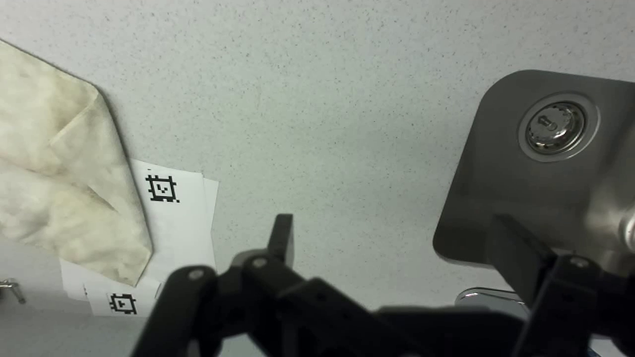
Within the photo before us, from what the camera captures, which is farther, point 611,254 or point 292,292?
point 611,254

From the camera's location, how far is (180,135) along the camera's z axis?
42.9 centimetres

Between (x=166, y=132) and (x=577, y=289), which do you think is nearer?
(x=577, y=289)

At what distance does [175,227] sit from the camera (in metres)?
0.505

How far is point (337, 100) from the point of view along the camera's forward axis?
0.395 meters

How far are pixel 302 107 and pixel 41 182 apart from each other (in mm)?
357

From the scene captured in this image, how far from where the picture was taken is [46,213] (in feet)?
1.622

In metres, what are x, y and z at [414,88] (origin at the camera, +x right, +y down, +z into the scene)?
(0.101, -0.095, 0.382)

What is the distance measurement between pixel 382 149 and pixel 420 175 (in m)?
0.060

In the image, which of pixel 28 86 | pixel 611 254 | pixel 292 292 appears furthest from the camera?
pixel 611 254

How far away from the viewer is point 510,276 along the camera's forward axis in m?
0.141

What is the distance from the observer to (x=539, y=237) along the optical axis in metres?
0.634

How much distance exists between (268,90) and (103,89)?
18.5cm

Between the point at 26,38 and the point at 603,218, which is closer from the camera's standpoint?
the point at 26,38

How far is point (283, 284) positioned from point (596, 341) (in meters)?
0.666

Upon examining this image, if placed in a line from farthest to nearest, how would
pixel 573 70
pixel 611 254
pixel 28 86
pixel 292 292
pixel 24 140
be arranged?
pixel 611 254 > pixel 24 140 > pixel 28 86 > pixel 573 70 > pixel 292 292

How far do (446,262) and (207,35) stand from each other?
414 mm

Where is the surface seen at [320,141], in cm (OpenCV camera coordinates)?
(0.1, -4.4, 42.2)

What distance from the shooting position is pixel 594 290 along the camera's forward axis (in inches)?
3.83

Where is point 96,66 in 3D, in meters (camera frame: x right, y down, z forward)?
(-0.240, -0.122, 0.393)

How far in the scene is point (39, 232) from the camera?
51.5cm

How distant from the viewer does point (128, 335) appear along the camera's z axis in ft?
1.923

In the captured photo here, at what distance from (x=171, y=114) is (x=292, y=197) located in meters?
0.173
